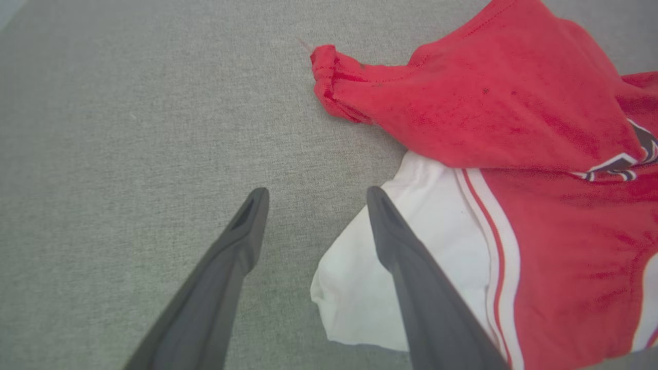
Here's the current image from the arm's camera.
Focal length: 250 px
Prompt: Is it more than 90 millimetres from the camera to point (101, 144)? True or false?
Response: true

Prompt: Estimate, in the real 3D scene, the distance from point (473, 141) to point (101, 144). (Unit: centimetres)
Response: 24.9 centimetres

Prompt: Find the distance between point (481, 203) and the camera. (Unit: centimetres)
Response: 15.6 centimetres

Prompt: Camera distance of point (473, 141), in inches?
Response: 5.8 inches

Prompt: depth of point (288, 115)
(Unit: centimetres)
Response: 18.4 centimetres

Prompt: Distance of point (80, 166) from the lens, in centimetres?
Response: 16.9 centimetres

